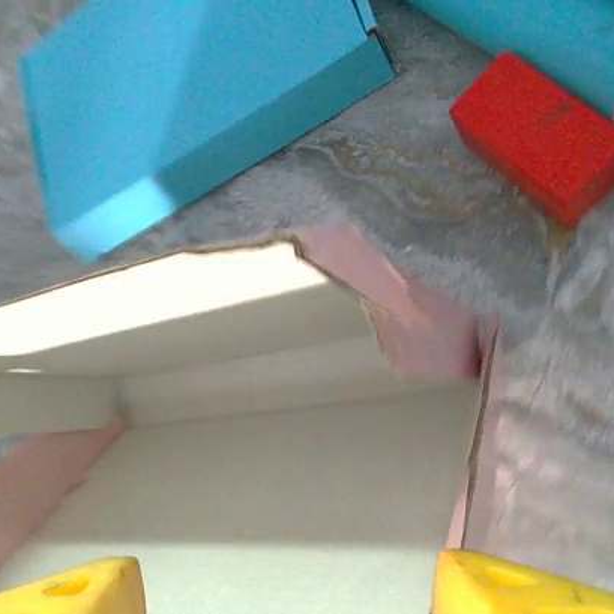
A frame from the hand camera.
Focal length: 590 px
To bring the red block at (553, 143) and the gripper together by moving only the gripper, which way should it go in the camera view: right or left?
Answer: right
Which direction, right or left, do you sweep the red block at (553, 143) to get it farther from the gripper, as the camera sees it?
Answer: right
